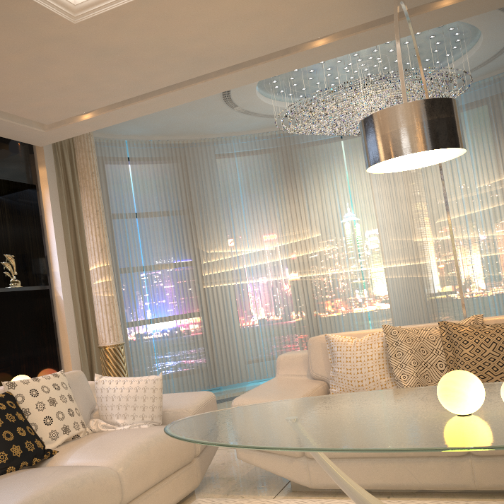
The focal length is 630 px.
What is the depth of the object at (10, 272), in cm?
534.1
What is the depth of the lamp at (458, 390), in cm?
203.7
